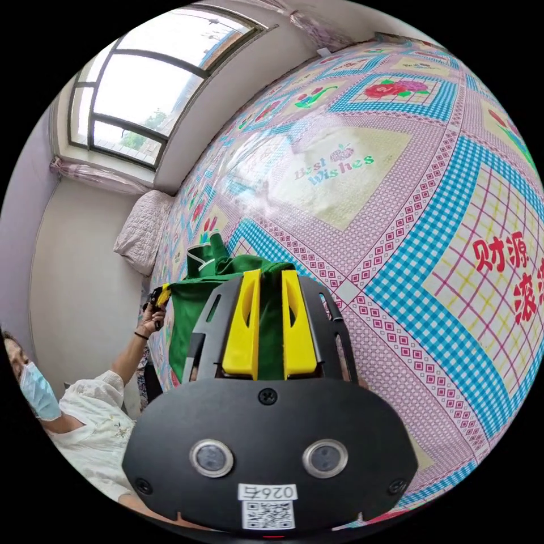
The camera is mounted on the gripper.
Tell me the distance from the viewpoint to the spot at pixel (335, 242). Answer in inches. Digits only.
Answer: 7
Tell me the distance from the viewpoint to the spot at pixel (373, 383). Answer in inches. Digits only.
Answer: 5
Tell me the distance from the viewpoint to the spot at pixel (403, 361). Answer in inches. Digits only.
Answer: 4
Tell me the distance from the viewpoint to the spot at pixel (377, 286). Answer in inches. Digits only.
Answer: 6
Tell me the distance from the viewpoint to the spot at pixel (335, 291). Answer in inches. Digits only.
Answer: 7
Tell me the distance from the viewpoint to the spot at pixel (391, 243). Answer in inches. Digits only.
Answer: 5
